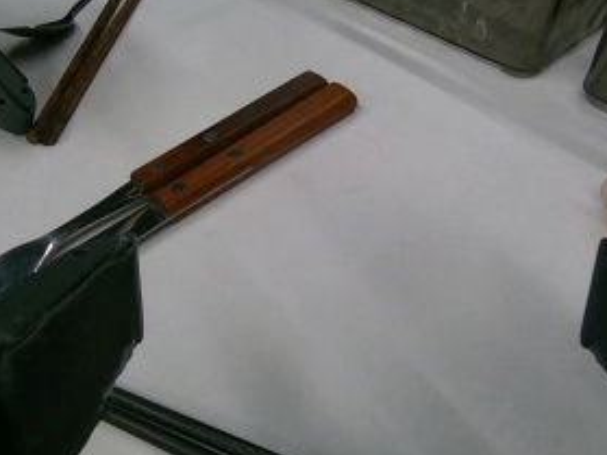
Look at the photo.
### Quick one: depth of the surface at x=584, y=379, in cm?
13.1

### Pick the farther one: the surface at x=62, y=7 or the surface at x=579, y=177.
surface at x=62, y=7

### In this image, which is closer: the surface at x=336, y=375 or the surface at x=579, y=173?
surface at x=336, y=375

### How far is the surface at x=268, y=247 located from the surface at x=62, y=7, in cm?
27.6

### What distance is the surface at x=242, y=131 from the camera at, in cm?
20.3

